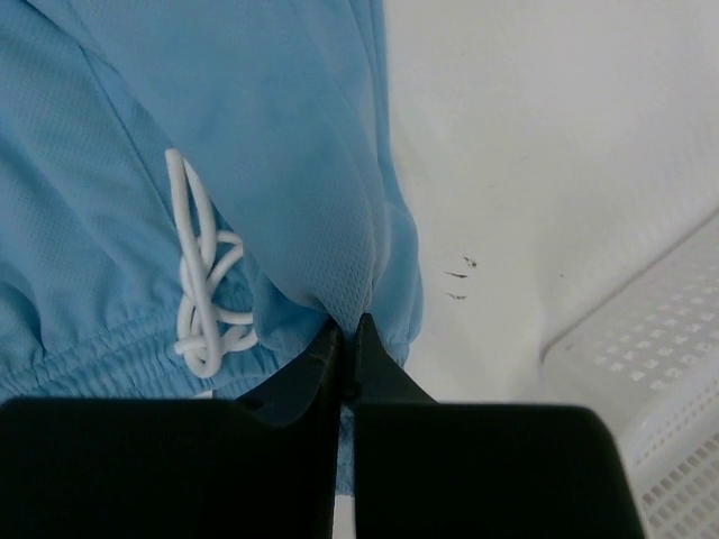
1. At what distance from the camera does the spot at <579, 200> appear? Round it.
Around 28 cm
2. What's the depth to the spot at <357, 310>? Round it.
Around 15 cm
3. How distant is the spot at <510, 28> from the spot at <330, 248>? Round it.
Around 17 cm
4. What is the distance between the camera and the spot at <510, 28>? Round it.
Around 23 cm
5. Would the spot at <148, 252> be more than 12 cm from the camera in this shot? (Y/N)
Y
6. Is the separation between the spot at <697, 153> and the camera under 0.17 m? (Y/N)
N
